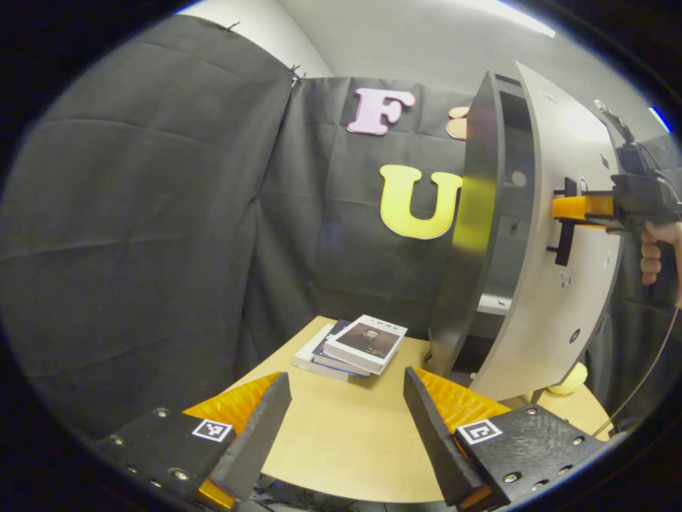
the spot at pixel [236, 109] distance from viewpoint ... 71 cm
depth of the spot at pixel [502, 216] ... 62 cm
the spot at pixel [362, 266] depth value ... 92 cm
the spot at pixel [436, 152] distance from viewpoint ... 86 cm
